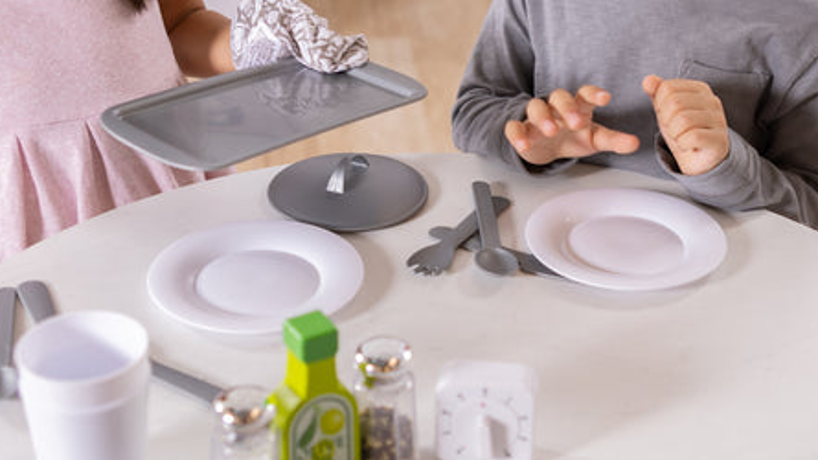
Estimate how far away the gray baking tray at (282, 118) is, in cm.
113.8
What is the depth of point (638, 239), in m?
1.092
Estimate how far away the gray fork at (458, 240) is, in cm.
105.3
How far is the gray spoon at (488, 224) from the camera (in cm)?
105.7
